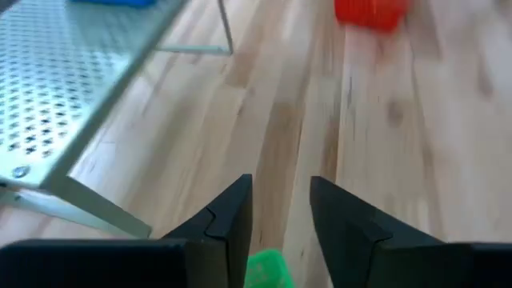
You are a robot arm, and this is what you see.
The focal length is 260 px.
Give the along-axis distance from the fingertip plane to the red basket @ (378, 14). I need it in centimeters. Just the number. 32.4
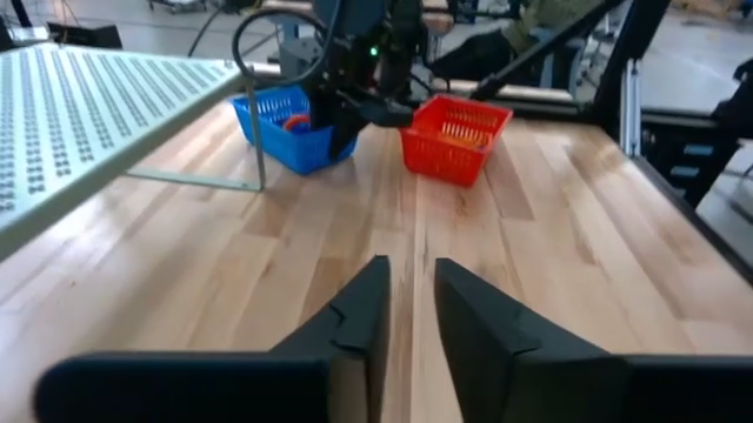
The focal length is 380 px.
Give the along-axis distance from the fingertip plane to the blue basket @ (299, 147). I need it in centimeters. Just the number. 34.5
